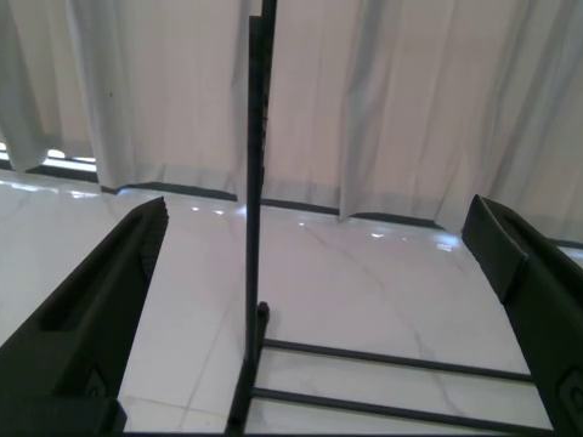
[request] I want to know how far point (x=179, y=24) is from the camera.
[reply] 130 cm.
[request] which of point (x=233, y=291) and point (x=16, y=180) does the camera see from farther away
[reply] Point (x=16, y=180).
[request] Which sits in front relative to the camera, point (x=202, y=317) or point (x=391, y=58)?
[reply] Point (x=202, y=317).
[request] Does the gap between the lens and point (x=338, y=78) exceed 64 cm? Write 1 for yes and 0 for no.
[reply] 1
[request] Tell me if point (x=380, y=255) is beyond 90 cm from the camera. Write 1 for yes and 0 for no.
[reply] 1
